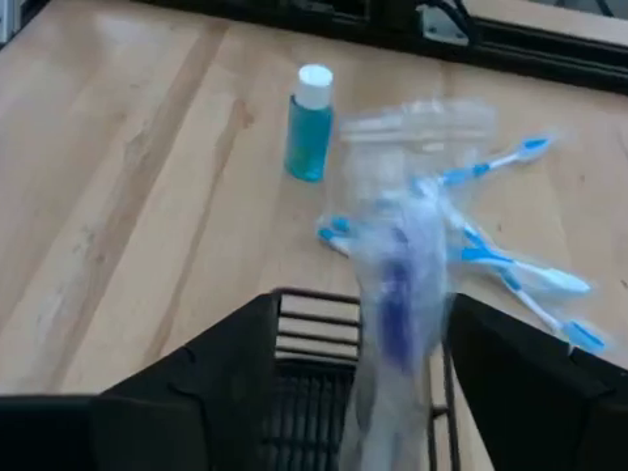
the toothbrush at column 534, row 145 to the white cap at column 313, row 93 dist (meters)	0.220
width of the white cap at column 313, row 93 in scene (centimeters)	2.3
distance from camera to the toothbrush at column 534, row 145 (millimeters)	373
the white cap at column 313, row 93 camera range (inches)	10.7
